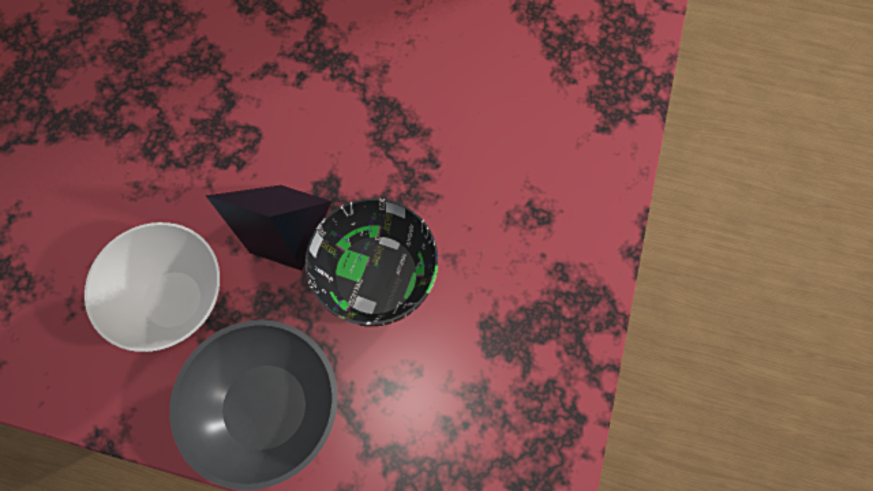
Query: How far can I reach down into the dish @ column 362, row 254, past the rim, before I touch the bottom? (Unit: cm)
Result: 4.2 cm.
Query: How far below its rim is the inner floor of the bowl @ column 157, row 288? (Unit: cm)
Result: 4.4 cm.
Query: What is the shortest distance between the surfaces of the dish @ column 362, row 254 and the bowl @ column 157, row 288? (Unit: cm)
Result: 6.8 cm.
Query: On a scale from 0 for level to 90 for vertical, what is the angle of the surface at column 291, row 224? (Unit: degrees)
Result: 90°.
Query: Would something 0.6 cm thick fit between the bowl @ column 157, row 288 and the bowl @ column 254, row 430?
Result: Yes.
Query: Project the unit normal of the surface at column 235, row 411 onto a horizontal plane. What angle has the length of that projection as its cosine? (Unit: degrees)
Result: 90°.
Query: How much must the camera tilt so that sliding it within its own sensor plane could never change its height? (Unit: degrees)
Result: 19°.
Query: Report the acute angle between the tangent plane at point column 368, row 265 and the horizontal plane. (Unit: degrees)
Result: 0°.
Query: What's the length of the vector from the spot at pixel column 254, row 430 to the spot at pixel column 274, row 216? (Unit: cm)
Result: 18.3 cm.
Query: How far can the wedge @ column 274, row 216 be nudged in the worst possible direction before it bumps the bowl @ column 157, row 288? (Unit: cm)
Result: 2.2 cm.
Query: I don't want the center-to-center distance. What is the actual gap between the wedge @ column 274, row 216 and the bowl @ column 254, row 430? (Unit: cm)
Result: 5.5 cm.
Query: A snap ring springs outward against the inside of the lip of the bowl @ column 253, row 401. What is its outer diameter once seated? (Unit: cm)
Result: 12.0 cm.
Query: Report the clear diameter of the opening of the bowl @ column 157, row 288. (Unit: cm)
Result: 10.3 cm.
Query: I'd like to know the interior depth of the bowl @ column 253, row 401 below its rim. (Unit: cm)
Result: 3.4 cm.
